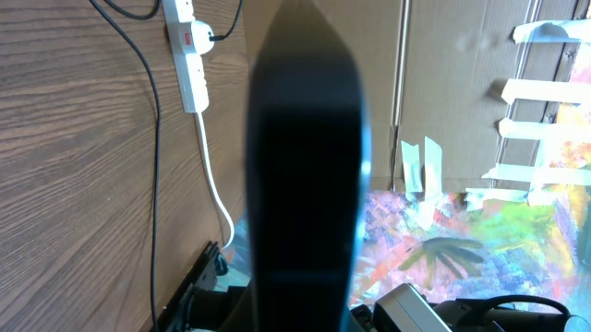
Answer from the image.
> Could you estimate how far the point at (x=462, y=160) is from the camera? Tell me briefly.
The distance between the lens and the point at (x=462, y=160) is 92.3 cm.
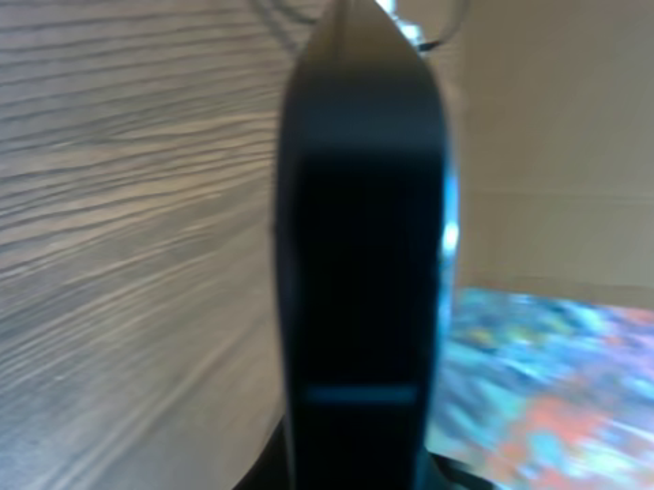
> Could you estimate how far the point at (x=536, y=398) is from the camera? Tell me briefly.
The distance between the lens and the point at (x=536, y=398) is 96.3 cm.
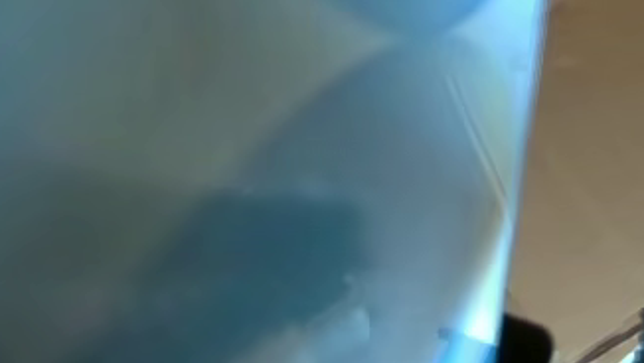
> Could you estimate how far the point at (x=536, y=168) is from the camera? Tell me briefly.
The distance between the lens and the point at (x=536, y=168) is 92.6 cm.
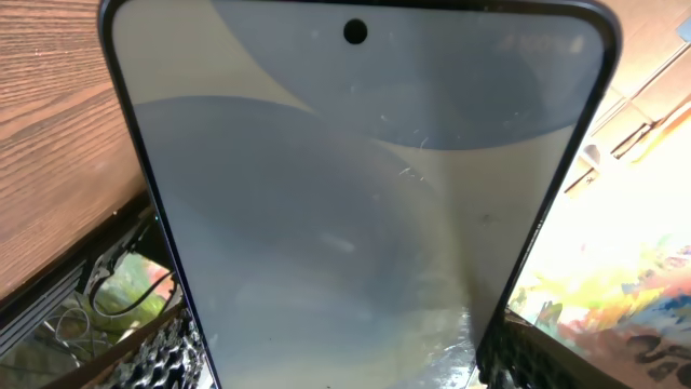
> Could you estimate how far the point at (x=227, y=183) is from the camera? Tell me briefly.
The distance between the lens and the point at (x=227, y=183) is 6.9 cm.
